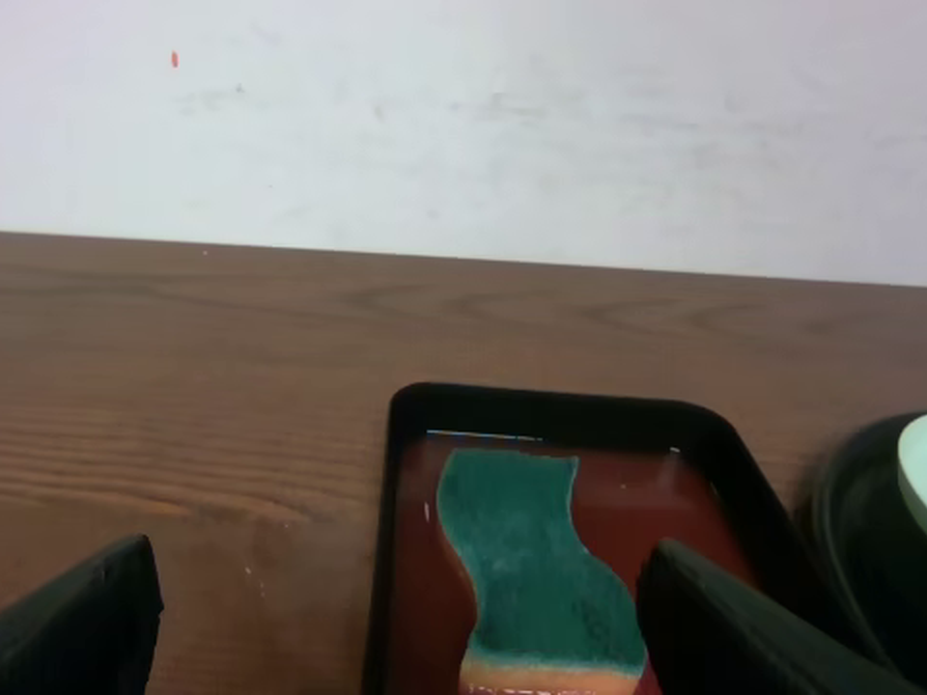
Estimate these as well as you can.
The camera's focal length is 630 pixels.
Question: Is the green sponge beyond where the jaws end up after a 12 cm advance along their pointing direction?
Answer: No.

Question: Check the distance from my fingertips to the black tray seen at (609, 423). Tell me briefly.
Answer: About 29.2 cm straight-line.

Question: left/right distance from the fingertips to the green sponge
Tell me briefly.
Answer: Probably 5.9 cm to the right.

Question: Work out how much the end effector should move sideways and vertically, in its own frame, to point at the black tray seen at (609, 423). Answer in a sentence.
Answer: You'd move 12.0 cm to the right and 12.6 cm down.

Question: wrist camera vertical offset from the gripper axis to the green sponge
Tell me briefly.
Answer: 13.0 cm down in the tool frame.

